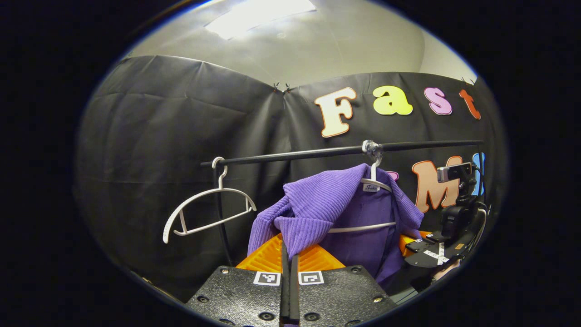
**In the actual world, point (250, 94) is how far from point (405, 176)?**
101 centimetres

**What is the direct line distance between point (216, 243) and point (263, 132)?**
72 centimetres

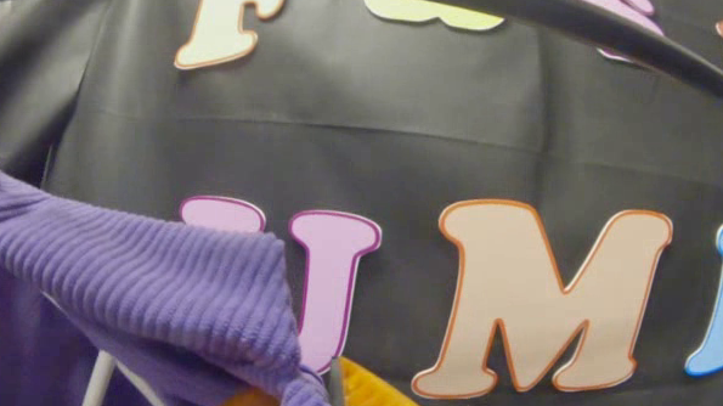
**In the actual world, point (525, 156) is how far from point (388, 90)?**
21 centimetres

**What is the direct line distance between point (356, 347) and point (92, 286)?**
44 centimetres

